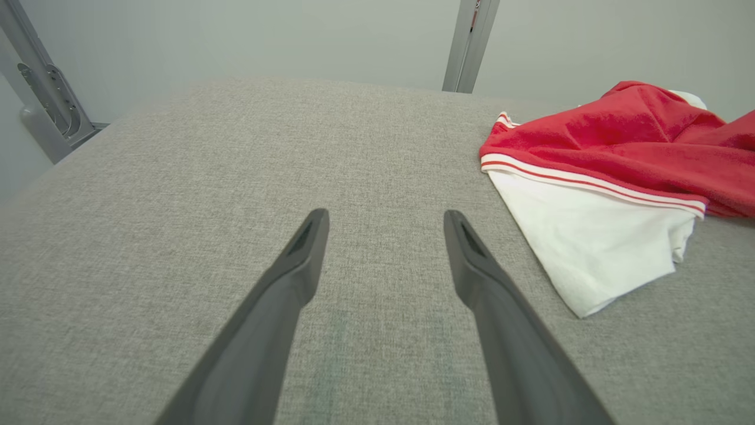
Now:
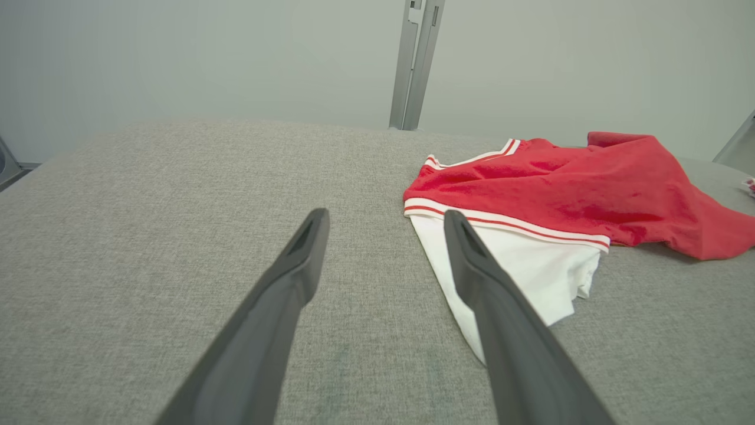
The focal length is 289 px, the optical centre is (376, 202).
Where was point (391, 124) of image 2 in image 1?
[445, 88]
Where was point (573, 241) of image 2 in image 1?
[666, 204]
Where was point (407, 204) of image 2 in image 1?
[484, 160]
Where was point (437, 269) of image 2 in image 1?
[522, 222]
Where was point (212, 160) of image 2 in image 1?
[285, 112]
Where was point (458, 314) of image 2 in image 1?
[548, 266]
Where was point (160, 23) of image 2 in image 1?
out of view
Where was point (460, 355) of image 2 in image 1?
[551, 304]
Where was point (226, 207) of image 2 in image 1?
[306, 154]
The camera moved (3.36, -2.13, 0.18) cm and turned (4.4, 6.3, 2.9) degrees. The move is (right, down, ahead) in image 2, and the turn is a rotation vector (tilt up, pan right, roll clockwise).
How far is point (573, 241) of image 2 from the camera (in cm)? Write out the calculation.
Match in image 1: (666, 204)
Lens distortion: too large to triangulate
Depth by eye ≈ 21.5 cm
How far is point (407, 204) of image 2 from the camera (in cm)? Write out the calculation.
Match in image 1: (484, 160)
Lens distortion: small
With the camera's turn undone = (484, 160) rotated by (-4.4, -6.3, -2.9) degrees = (447, 179)
Disparity in x = 447 - 407 = 40 px
Pixels from centre = 447 - 376 = 71 px
Depth = (focal length · move right - pixels from centre · move ahead) / disparity = (289 · 3.36 - 71 · 0.18) / 40 = (971.04 - 12.78) / 40 = 958.26 / 40 = 24.0 cm
